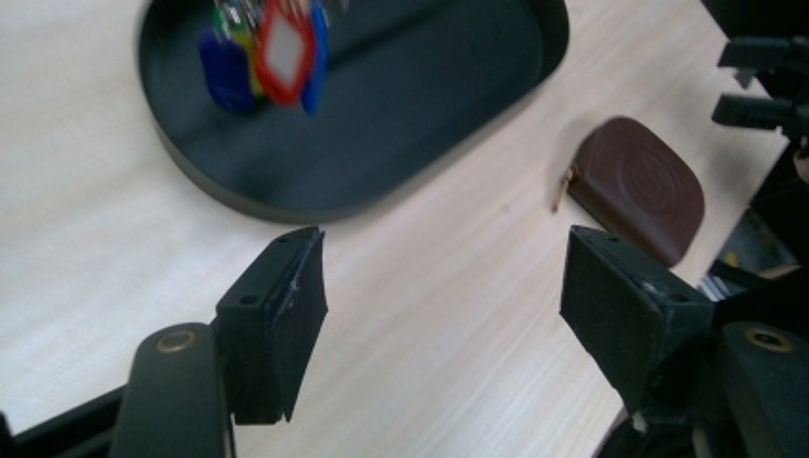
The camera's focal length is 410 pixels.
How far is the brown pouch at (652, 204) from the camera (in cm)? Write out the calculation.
Actual size ≈ 10.6 cm
Opposite edges: (586, 138), (690, 242)
Apparent size = √((690 − 586)² + (242 − 138)²) = 147 px
Distance from the camera = focal length × actual size / apparent size = 410 × 10.6 / 147 = 29.6 cm
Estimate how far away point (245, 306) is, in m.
0.07
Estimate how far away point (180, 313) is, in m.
0.19
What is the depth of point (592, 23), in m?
0.37
